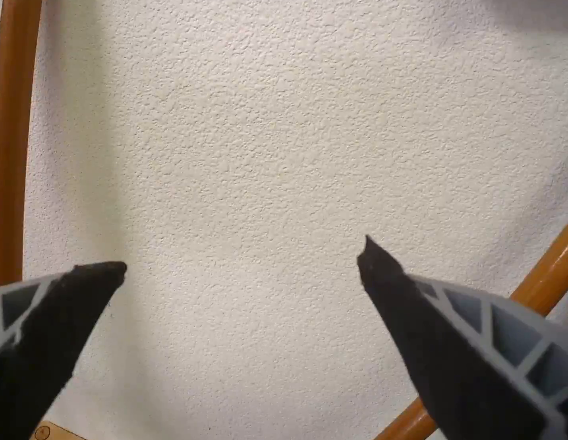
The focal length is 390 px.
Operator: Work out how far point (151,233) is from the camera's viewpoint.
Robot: roughly 38.0 cm
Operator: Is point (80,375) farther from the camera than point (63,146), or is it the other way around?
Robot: point (80,375)
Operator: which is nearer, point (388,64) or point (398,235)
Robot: point (388,64)
